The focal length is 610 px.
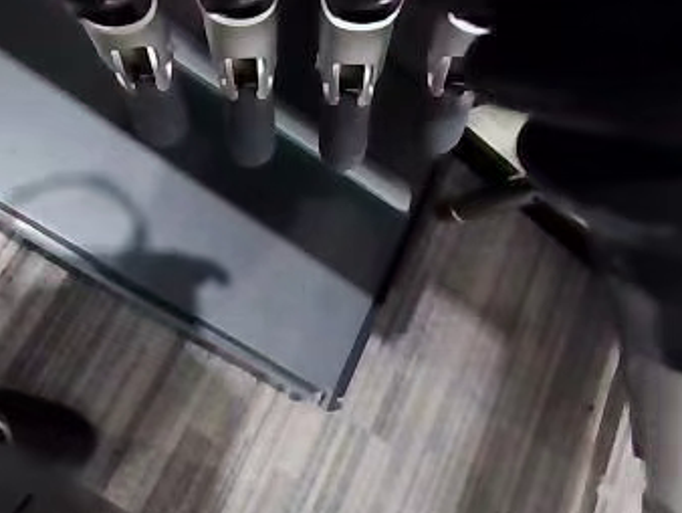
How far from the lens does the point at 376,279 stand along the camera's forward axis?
0.582 metres

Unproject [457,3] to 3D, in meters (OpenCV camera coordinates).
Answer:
(0.013, -0.028, 0.072)

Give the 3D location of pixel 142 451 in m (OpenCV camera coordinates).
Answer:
(-0.198, 0.194, 0.593)

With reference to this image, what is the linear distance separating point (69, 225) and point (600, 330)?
0.790 meters

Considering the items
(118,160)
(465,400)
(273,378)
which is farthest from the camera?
(465,400)

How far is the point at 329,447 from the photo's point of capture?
2.281 ft

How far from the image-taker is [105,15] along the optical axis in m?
0.113

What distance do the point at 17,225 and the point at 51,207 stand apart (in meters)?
0.027

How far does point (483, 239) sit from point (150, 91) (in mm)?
769

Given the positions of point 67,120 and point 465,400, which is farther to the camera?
point 465,400

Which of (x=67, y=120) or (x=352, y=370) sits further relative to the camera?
(x=352, y=370)

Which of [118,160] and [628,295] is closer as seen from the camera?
[628,295]

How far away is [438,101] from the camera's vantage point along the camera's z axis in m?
0.142

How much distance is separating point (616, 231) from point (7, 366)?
0.590 meters

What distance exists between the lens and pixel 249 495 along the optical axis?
638 millimetres

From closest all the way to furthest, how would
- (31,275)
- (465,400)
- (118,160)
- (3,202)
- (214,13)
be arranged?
(214,13) < (3,202) < (118,160) < (31,275) < (465,400)

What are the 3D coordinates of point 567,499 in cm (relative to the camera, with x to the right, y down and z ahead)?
(31.9, 34.3, 85.3)

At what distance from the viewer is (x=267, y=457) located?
655 mm

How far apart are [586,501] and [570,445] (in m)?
0.084

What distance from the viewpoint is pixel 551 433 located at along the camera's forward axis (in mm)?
864

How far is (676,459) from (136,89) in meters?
0.128

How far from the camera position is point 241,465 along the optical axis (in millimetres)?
641

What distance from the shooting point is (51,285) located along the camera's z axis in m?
0.578
